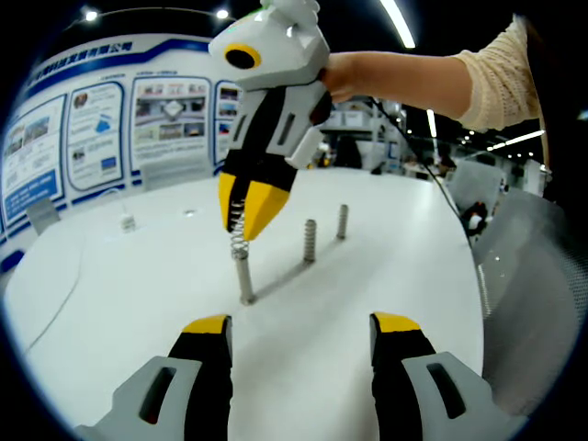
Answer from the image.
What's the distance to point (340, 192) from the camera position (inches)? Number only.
27

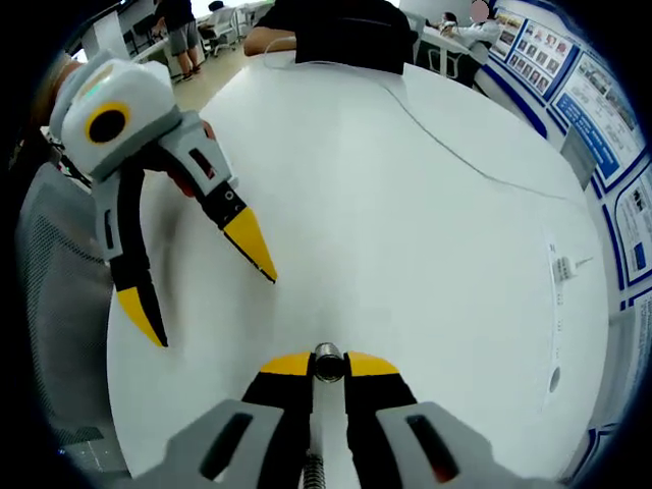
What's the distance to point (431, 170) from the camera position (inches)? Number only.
9

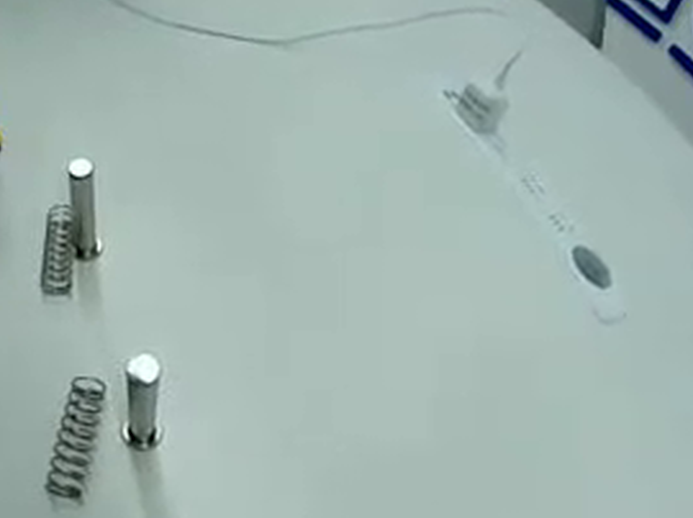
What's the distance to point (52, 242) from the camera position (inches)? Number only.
10

